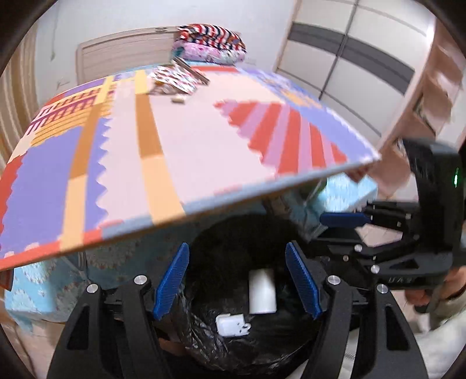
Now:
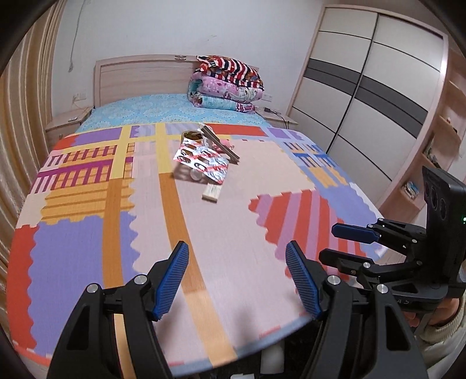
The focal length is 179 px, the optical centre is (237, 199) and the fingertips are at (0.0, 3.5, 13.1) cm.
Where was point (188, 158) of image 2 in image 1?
[160, 76]
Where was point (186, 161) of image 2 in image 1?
[159, 78]
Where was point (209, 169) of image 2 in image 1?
[179, 83]
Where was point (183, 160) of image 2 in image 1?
[156, 78]
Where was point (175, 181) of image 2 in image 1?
[149, 96]
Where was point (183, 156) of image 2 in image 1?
[156, 76]
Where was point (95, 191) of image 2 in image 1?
[79, 114]
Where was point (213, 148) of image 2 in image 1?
[185, 72]
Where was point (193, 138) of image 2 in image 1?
[166, 66]
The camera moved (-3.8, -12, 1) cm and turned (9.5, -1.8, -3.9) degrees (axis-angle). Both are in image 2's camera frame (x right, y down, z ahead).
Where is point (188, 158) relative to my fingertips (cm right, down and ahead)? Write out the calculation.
Match in image 1: (160, 76)
Lens distortion: too large to triangulate
Estimated depth: about 27.1 cm
Right of the camera: about -7.8 cm
Down from the camera: about -6.5 cm
Offset = (right, down, depth) - fingertips = (-7.8, -6.5, 27.1) - (0.0, 3.5, 13.1) = (-7.8, -10.0, 14.0) cm
If I closed now, would that point be between the fingertips? no
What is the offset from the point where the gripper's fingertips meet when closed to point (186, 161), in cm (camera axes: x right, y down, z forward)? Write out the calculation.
Match in image 1: (159, 78)
Lens distortion: too large to triangulate
Estimated depth: about 26.6 cm
Right of the camera: about -7.9 cm
Down from the camera: about -5.8 cm
Offset = (right, down, depth) - fingertips = (-7.9, -5.8, 26.6) - (0.0, 3.5, 13.1) = (-7.9, -9.3, 13.5) cm
If I closed now, would that point be between the fingertips? no
